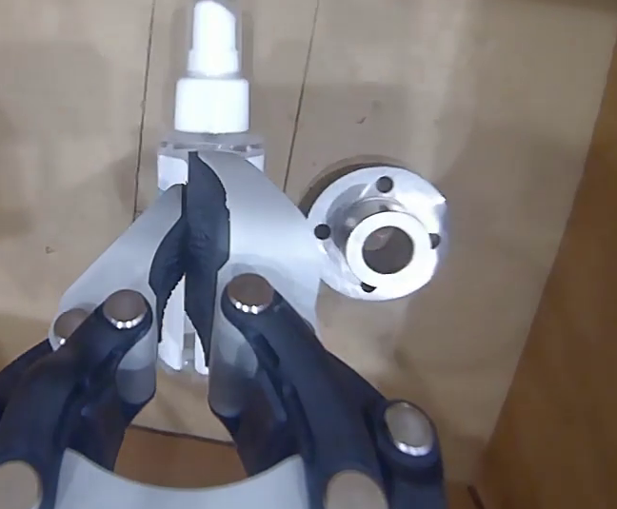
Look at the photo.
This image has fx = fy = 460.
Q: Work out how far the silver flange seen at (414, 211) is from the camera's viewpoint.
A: 0.184 m.
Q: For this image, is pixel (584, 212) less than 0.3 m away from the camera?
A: Yes.
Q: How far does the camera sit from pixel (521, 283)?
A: 0.217 m.
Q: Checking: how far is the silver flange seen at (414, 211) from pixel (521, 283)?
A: 0.066 m.
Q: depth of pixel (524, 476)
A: 0.220 m.
